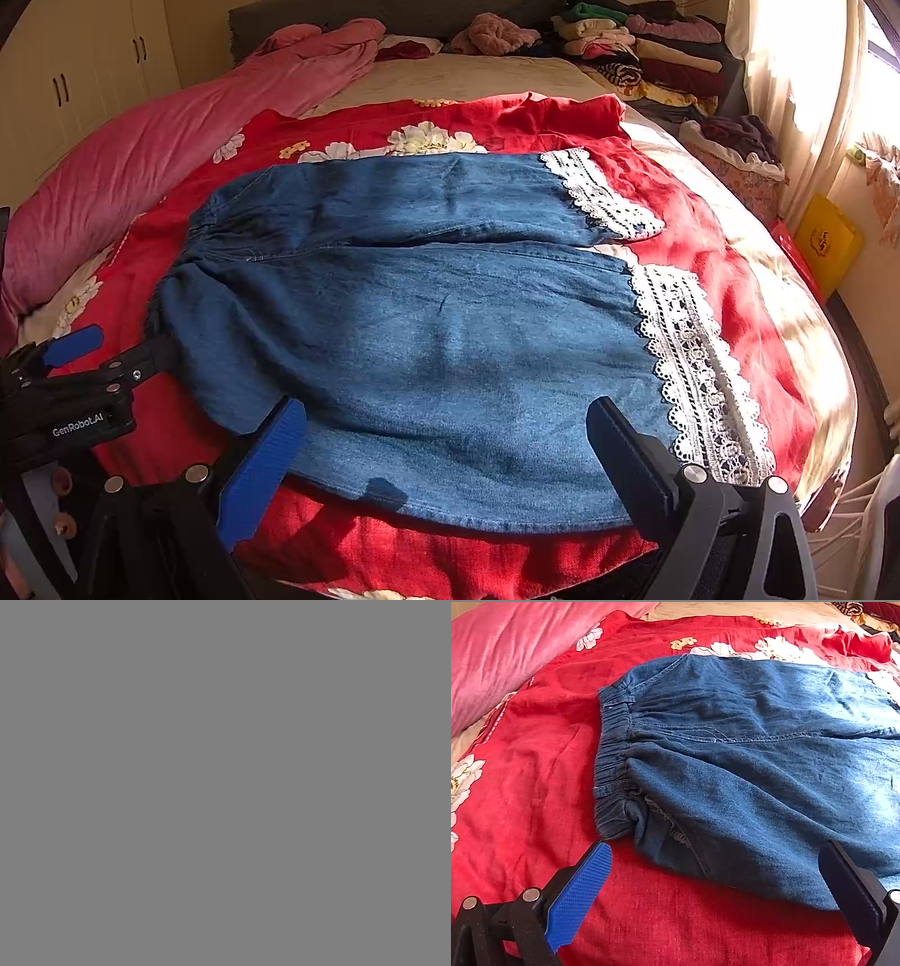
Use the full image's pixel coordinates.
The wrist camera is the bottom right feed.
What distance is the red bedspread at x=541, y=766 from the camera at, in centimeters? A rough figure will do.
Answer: 25
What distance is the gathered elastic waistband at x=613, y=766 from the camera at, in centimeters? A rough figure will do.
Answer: 22
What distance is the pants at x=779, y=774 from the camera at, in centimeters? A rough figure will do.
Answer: 20
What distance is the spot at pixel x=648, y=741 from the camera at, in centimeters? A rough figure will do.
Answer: 23
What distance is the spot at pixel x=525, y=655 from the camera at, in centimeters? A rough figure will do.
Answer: 40
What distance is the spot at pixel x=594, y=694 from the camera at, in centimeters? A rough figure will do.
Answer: 34
